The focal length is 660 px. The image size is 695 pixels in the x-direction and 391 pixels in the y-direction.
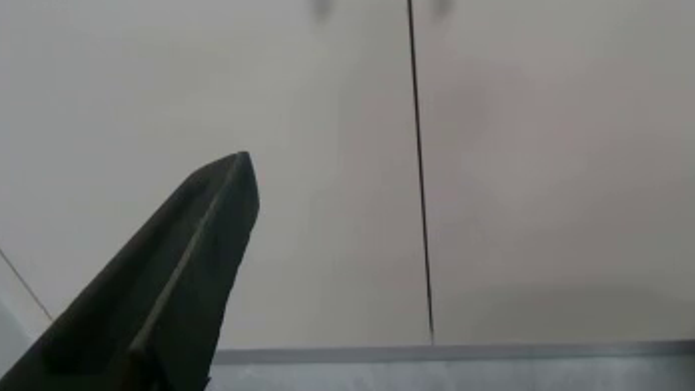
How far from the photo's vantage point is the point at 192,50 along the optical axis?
0.451 metres

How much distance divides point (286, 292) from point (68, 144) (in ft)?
0.714

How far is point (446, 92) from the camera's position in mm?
449

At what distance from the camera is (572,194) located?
1.646ft

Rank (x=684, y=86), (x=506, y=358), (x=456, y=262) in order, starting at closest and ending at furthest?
(x=684, y=86), (x=456, y=262), (x=506, y=358)

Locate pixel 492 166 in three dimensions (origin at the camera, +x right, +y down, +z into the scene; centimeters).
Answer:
(11.2, -2.3, 49.0)

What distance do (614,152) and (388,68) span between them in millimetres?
183

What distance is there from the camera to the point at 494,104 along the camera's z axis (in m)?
0.451

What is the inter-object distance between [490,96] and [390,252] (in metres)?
0.179

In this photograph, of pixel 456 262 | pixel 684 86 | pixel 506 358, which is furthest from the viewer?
pixel 506 358

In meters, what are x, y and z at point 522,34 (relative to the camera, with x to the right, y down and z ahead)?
(0.114, -0.105, 0.412)

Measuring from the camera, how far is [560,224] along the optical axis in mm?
526

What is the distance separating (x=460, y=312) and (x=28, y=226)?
0.380 m

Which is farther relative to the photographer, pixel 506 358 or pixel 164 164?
pixel 506 358

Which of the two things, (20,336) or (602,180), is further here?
(20,336)

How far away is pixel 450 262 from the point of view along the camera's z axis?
568 mm

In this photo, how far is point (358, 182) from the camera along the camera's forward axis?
515 mm

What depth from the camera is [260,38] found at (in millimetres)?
437

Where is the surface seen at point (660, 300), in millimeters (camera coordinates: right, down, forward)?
(298, 100, 584)

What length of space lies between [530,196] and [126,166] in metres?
0.312

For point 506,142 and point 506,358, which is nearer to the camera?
point 506,142

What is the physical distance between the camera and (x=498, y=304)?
606 millimetres

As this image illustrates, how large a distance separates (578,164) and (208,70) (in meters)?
0.275
